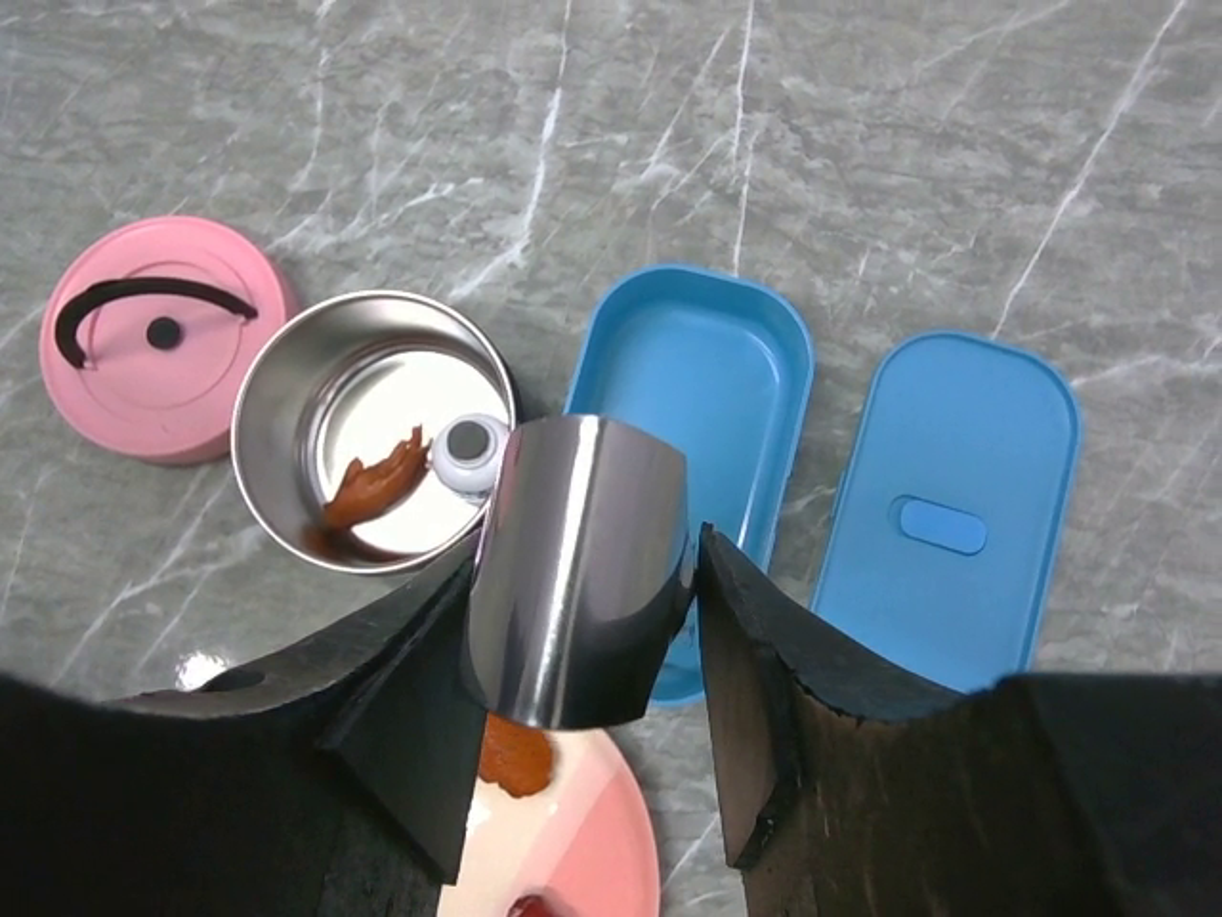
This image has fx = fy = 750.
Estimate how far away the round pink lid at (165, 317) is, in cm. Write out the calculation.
Actual span: about 11.9 cm
Opposite edges: (104, 446), (210, 223)
Apparent span = sqrt((210 - 104)^2 + (446 - 223)^2) = 247 px
Distance = focal length * actual span / apparent span = 750 * 11.9 / 247 = 36.1 cm
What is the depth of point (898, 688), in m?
0.074
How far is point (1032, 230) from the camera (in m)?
0.384
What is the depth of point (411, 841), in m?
0.088
